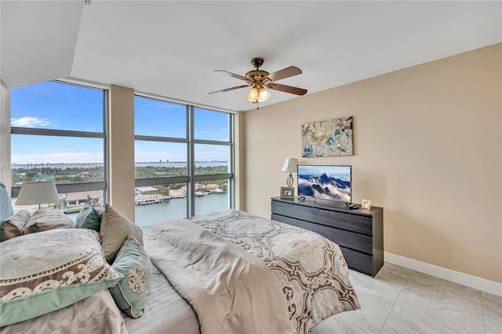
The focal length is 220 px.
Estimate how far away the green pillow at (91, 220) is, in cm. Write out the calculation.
Edges: (95, 205), (90, 229)
Real size ≈ 17.3 cm
Size in the image = √((95 − 90)² + (229 − 205)²) = 25 px
Depth = focal length × real size / size in the image = 220 × 17.3 / 25 = 152.2 cm
